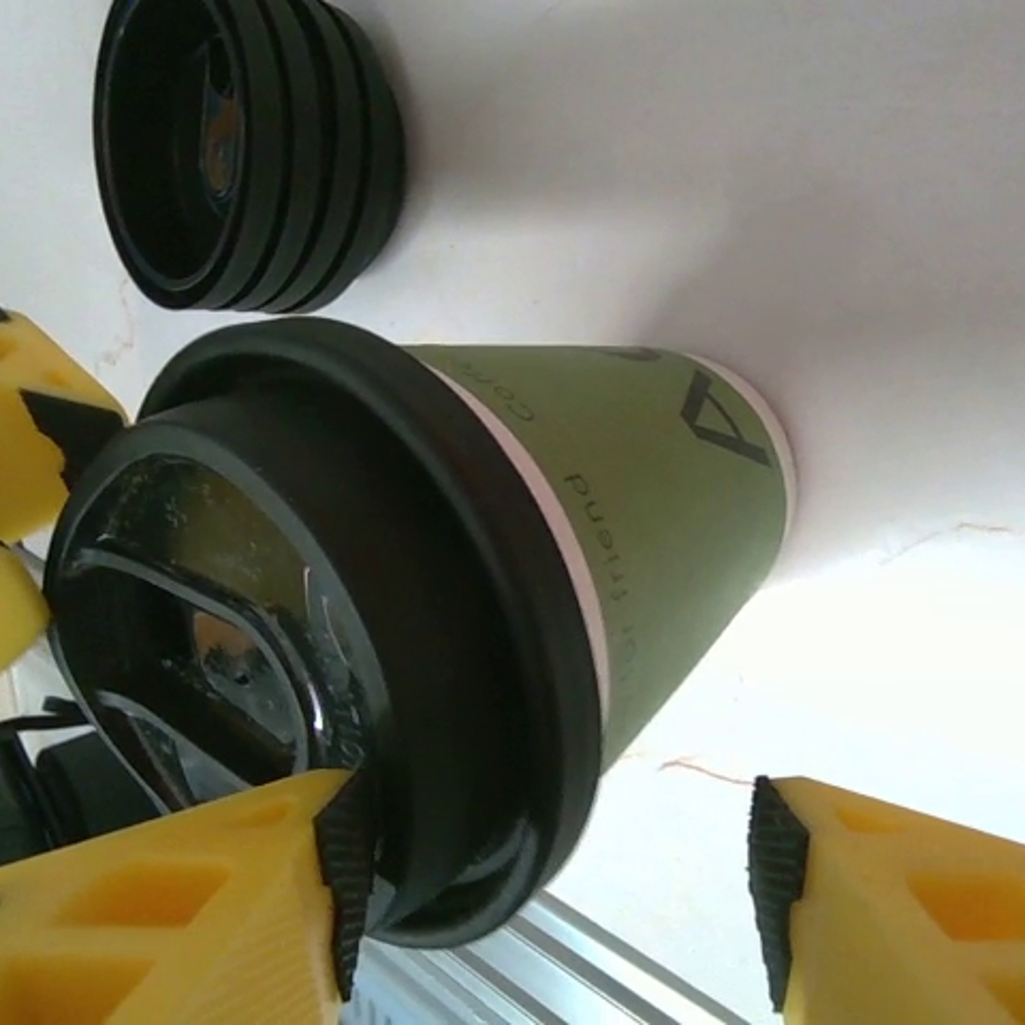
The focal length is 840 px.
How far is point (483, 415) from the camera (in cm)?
11.1
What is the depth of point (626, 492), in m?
0.120
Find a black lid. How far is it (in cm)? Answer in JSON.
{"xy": [306, 571], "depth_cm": 9.9}
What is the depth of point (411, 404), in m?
0.102
